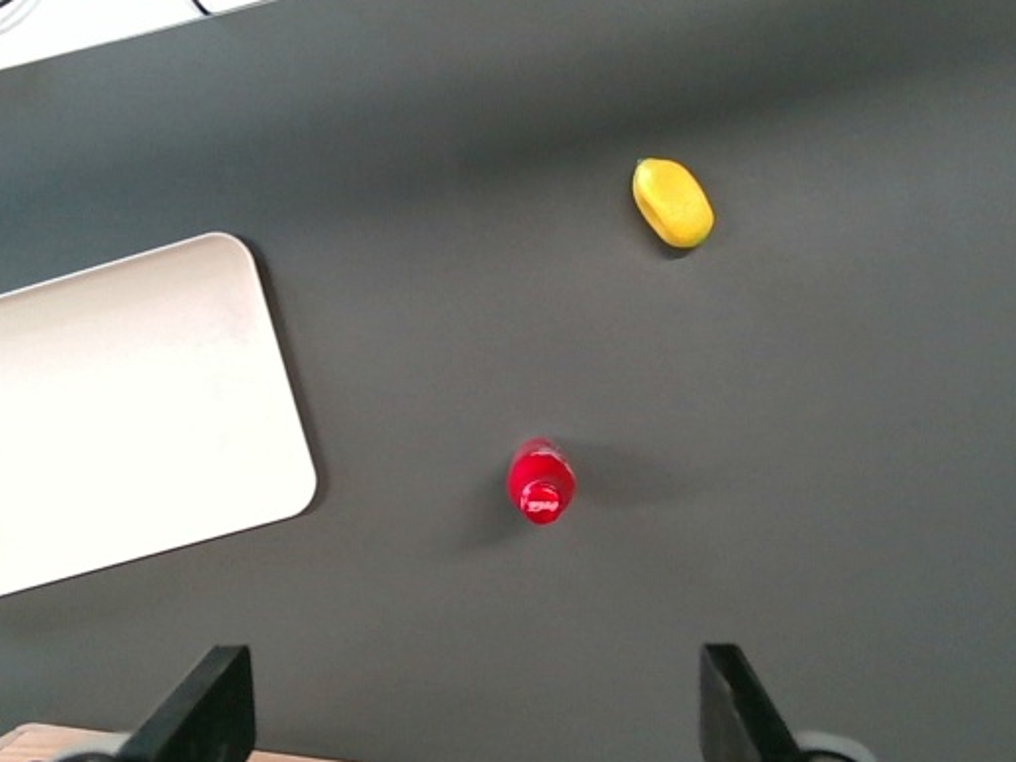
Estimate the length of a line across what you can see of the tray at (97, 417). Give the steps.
Real size ≈ 26.6 cm
Opposite edges: (50, 281), (130, 560)
Size in pixels = √((130 - 50)² + (560 - 281)²) = 290 px
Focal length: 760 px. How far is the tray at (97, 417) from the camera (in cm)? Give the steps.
Depth = focal length × real size / size in pixels = 760 × 26.6 / 290 = 69.7 cm
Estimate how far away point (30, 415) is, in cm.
69.4
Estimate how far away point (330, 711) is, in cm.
70.5
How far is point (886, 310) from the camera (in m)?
0.689
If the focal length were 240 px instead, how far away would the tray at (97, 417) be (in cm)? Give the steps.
Depth = focal length × real size / size in pixels = 240 × 26.6 / 290 = 22.0 cm
